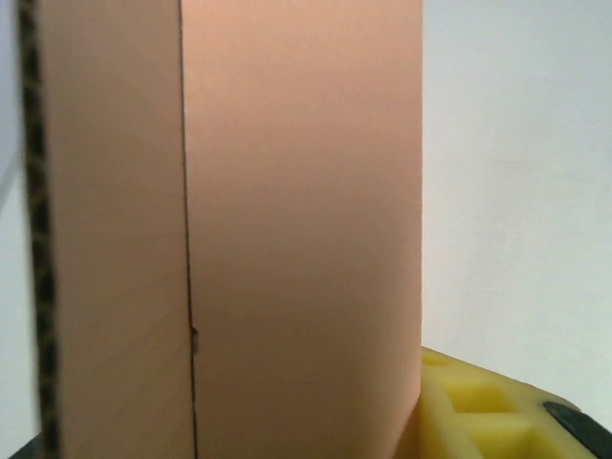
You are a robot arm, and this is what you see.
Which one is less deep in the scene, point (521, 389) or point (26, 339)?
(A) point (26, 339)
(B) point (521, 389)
(B)
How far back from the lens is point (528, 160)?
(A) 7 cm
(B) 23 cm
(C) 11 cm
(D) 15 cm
(B)
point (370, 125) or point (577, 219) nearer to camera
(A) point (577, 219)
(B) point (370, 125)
(B)
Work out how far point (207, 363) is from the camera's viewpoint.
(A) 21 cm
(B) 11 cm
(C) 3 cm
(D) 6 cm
(D)
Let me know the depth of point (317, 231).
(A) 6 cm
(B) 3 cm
(A)
